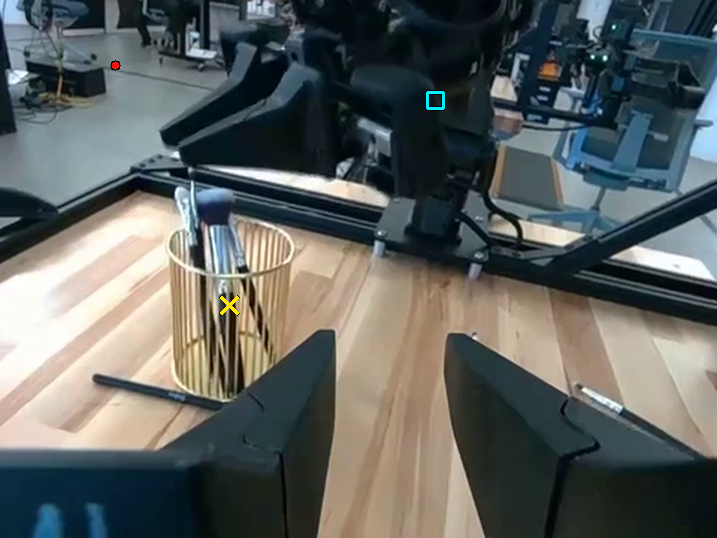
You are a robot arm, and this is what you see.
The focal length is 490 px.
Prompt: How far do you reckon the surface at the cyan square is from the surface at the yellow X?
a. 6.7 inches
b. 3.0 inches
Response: a

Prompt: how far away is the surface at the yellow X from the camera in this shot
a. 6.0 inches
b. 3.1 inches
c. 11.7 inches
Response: c

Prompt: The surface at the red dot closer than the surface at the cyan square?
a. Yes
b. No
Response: b

